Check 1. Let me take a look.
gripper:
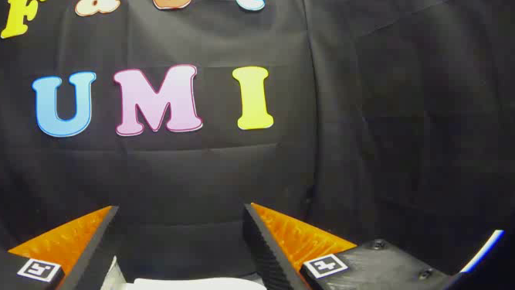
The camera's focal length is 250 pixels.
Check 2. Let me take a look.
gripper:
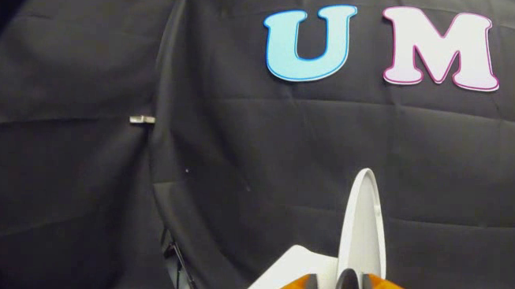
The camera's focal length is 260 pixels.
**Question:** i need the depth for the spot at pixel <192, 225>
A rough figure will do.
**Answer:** 110 centimetres

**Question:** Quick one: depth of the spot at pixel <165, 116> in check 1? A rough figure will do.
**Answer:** 94 centimetres

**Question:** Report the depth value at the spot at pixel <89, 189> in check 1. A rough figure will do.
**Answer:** 86 centimetres

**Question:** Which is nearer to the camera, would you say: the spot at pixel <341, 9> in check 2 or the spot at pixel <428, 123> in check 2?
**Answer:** the spot at pixel <428, 123> in check 2

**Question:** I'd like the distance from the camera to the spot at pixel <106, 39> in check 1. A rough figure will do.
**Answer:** 88 centimetres

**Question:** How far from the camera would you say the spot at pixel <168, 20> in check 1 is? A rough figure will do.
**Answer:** 98 centimetres

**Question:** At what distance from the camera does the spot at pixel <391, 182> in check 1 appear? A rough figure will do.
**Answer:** 91 centimetres

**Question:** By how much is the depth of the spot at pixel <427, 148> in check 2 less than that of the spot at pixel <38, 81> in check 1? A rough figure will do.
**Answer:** 17 centimetres

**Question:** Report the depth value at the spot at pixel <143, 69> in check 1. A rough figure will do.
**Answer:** 93 centimetres

